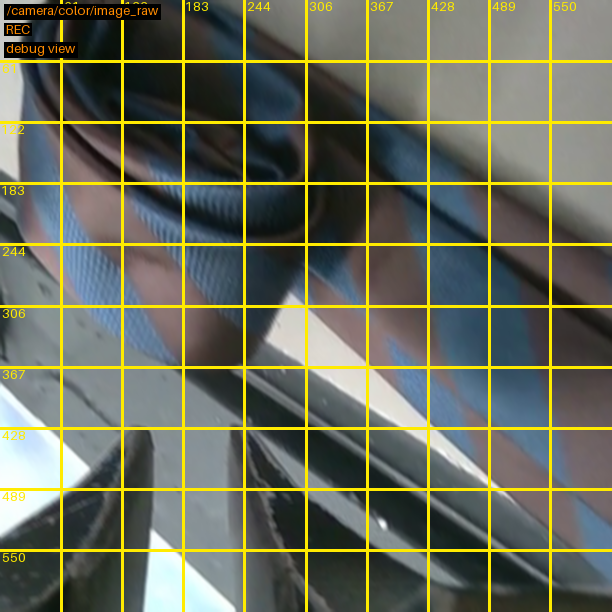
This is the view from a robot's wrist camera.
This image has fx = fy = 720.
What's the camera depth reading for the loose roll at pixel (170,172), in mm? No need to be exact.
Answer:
140 millimetres
